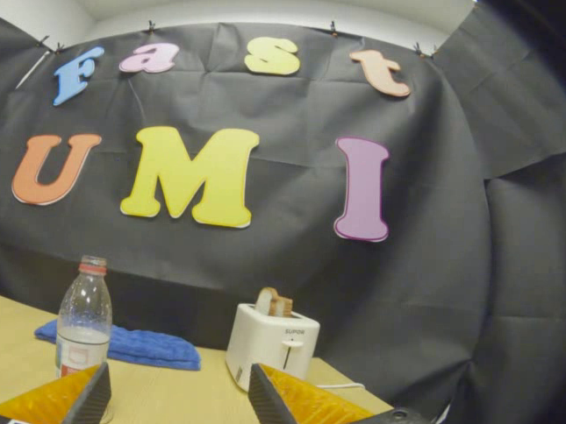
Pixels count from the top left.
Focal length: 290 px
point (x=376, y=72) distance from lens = 34.8 in
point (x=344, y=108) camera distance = 32.8 in
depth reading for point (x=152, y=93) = 33.2 in
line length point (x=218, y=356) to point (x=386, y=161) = 28.6 in
